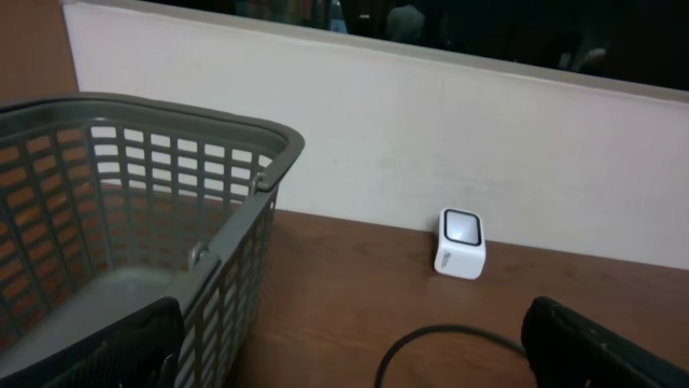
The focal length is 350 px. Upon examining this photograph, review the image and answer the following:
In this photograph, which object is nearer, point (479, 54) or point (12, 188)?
point (12, 188)

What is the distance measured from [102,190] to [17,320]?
6.57 inches

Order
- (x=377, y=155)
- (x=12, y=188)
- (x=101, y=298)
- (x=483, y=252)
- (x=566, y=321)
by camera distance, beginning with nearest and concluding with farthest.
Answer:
1. (x=566, y=321)
2. (x=12, y=188)
3. (x=101, y=298)
4. (x=483, y=252)
5. (x=377, y=155)

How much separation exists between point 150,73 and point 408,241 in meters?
0.62

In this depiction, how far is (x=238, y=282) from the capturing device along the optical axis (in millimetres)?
300

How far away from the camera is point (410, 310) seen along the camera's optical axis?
1.845 feet

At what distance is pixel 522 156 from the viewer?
69.1 cm

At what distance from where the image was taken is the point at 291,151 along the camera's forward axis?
1.130 ft

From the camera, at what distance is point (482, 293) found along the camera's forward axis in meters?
0.63

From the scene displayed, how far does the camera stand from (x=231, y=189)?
0.45 m

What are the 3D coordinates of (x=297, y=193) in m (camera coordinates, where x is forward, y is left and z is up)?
(0.767, 0.108, 0.002)

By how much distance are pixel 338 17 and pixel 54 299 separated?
63.1cm

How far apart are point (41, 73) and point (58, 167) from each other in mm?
335

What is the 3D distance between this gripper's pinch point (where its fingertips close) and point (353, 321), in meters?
0.46

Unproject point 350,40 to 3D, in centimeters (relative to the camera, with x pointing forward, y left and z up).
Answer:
(65.1, -0.6, 28.7)

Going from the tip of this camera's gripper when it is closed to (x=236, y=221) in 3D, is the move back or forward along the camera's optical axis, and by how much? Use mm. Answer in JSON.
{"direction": "forward", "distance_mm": 145}

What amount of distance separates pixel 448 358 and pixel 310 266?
0.27 meters

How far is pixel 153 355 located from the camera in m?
0.08

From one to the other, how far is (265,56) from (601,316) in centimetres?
77.3

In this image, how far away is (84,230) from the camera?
454 millimetres

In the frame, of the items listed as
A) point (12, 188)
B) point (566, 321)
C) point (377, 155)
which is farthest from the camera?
point (377, 155)

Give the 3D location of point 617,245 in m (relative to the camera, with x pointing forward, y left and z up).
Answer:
(0.764, -0.598, -0.113)

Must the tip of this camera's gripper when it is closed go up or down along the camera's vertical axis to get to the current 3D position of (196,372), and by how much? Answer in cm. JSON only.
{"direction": "down", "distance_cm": 10.1}

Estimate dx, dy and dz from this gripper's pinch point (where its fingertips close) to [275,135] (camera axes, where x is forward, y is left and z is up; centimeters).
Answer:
(29.5, 7.9, 10.0)

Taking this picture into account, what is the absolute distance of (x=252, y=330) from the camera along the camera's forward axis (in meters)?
0.48

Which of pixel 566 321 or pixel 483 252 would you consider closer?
pixel 566 321

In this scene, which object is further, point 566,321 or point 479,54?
point 479,54
